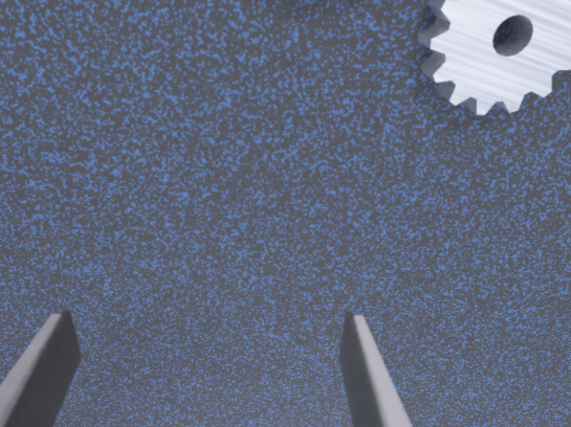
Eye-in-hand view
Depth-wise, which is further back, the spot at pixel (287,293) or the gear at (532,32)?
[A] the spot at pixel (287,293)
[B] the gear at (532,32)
[A] the spot at pixel (287,293)

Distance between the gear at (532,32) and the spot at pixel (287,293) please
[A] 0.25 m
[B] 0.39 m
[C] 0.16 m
[C] 0.16 m

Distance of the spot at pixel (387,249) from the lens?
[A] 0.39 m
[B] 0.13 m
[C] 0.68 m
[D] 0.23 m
[D] 0.23 m

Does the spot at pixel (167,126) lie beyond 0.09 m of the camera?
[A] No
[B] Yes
[B] Yes

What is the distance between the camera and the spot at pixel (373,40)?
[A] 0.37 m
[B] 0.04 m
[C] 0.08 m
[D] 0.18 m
[D] 0.18 m

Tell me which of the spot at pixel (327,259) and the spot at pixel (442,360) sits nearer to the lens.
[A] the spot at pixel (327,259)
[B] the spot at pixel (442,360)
[A] the spot at pixel (327,259)

